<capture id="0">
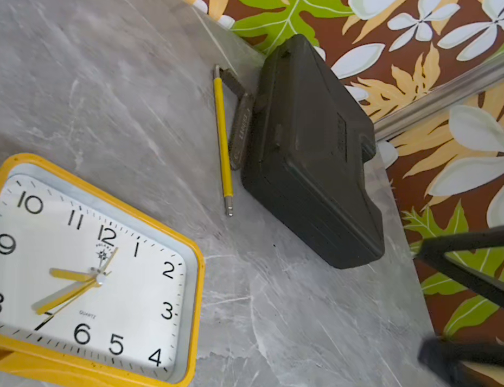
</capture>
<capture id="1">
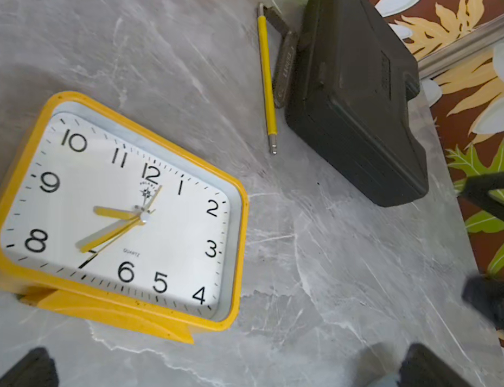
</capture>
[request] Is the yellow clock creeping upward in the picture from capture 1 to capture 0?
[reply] no
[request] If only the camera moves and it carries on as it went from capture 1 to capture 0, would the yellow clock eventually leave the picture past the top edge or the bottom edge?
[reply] the bottom edge
